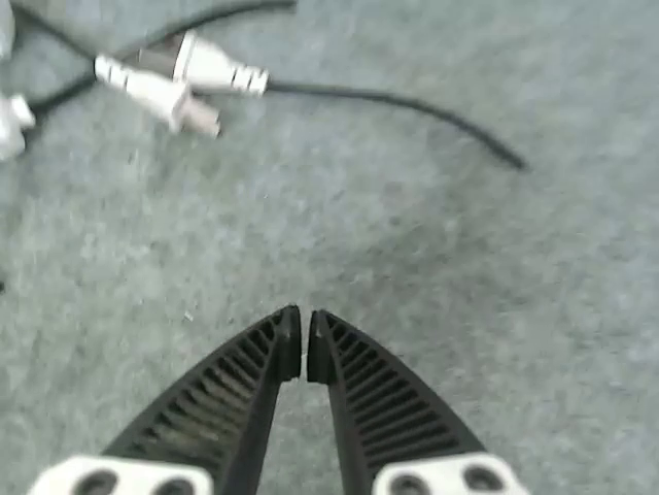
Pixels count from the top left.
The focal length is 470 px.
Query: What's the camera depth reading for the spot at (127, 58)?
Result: 20.0 centimeters
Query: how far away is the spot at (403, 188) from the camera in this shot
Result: 20.8 centimeters
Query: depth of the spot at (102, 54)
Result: 19.9 centimeters
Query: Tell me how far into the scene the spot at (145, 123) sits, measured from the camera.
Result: 19.8 centimeters
